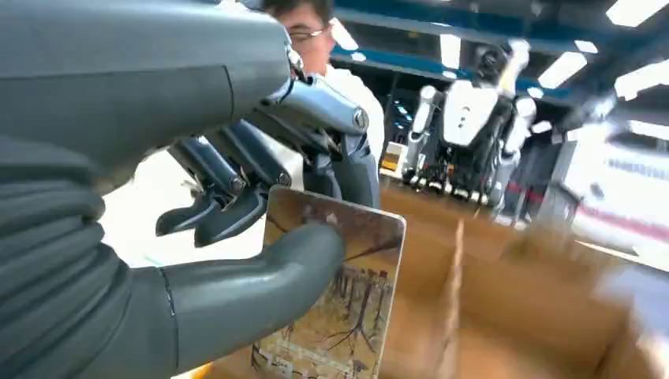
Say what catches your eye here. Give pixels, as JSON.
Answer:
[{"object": "card", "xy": [334, 300]}]

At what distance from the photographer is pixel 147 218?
47.2 cm

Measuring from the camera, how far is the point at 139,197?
52.1cm
